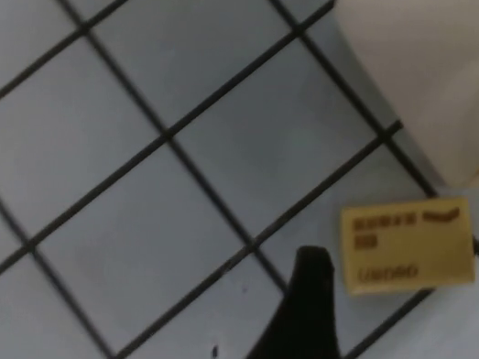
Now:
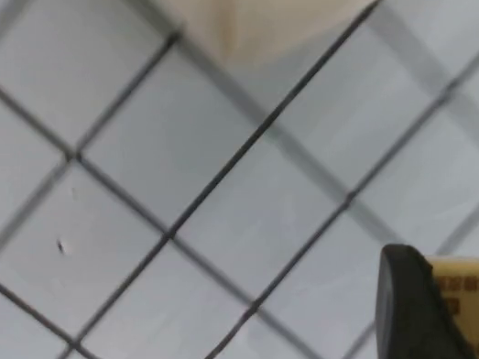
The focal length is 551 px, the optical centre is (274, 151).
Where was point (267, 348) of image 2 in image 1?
out of view
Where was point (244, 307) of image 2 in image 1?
out of view
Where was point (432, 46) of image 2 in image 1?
out of view
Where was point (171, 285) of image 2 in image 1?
out of view
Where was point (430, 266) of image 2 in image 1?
on the gripper
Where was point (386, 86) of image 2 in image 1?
out of view
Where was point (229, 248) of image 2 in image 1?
out of view
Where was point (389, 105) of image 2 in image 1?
out of view
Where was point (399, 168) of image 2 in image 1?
out of view
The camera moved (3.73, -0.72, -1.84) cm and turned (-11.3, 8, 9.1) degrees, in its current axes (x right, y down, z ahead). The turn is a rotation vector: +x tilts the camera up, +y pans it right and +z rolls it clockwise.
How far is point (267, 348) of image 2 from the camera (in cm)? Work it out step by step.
Same point in image 1: out of view, so can't triangulate
Estimated depth ≈ 22.2 cm
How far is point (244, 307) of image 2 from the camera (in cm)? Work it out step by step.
Same point in image 1: out of view, so can't triangulate
Estimated depth ≈ 21.7 cm
